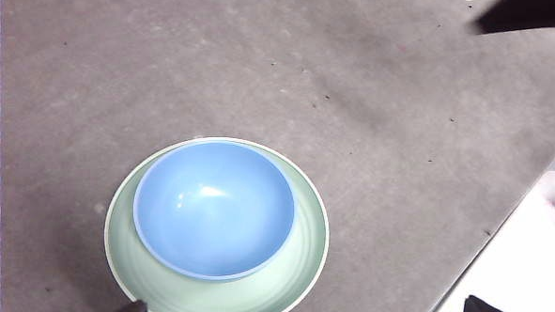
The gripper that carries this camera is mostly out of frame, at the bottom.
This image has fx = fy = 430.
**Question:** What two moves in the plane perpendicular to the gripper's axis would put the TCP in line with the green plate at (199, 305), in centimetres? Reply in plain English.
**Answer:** It's 9.5 centimeters to the left and 14.0 centimeters down in the gripper's frame.

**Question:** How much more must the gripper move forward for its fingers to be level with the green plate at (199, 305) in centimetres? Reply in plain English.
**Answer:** Approx. 21.3 centimeters.

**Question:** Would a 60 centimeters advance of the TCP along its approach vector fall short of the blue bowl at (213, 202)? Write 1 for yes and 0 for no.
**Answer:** 0

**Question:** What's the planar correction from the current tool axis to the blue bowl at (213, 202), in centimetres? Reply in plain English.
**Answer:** To center the blue bowl at (213, 202) on the tool axis, the gripper moves 9.2 centimeters to the left and 6.9 centimeters down.

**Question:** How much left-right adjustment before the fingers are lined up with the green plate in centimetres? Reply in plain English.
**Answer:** Something like 9.5 centimeters to the left.

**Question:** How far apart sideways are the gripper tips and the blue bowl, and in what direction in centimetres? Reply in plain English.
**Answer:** Probably 9.2 centimeters to the left.

